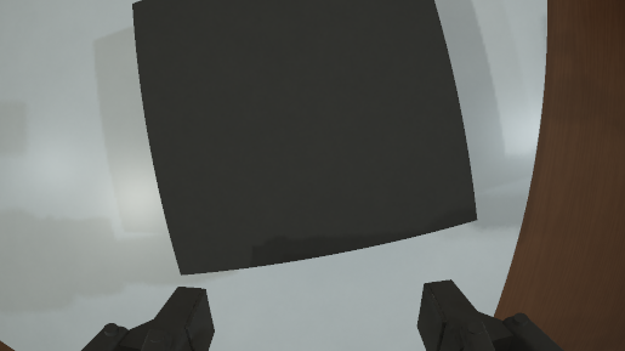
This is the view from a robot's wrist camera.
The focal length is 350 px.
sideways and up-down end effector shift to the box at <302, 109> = left 0.5 centimeters; up 6.4 centimeters
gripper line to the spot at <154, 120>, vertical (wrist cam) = up 6.0 centimeters
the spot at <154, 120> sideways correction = left 6.7 centimeters
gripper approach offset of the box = 4.0 centimeters
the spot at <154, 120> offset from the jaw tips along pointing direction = 4.1 centimeters
